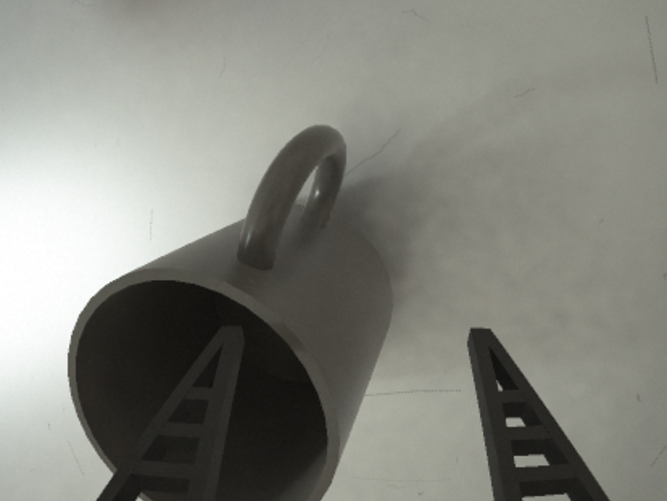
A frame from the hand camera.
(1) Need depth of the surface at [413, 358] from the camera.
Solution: 21.9 cm
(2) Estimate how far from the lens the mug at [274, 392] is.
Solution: 21.9 cm
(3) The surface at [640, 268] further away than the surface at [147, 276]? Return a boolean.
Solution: true
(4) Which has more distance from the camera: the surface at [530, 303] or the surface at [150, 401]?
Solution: the surface at [530, 303]
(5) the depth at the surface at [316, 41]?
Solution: 19.8 cm
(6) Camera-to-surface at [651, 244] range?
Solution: 18.4 cm
